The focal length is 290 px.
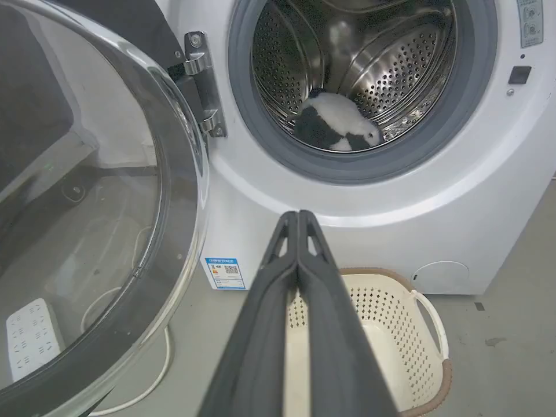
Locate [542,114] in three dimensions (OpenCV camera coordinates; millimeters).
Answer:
(344, -122, 325)

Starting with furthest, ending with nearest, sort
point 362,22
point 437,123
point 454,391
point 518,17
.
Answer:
point 362,22
point 454,391
point 437,123
point 518,17

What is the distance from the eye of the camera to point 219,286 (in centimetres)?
66.5

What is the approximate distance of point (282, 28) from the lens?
646 millimetres

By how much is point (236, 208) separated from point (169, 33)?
27.8 centimetres

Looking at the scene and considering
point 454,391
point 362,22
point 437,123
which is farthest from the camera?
point 362,22

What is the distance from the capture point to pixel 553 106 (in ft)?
1.039

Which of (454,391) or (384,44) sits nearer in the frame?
(454,391)

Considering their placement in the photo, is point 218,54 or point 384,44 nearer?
point 218,54

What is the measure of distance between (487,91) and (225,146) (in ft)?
1.242

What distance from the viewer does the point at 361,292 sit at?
54.6 centimetres

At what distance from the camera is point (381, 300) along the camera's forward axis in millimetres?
542

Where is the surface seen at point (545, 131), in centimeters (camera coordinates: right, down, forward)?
(35.9, -10.4, 33.8)

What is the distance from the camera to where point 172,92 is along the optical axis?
21.8 centimetres

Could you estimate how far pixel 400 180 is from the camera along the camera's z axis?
1.453 feet

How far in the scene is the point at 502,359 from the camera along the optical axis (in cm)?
49.9

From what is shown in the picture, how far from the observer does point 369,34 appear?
632 mm

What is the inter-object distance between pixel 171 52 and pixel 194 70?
1.63 inches

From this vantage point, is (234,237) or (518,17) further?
(234,237)

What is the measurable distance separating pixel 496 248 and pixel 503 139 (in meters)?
0.219

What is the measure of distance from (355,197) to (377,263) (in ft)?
0.525

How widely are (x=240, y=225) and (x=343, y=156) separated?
22.3cm

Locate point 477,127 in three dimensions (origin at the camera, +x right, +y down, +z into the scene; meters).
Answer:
(0.282, -0.115, 0.370)
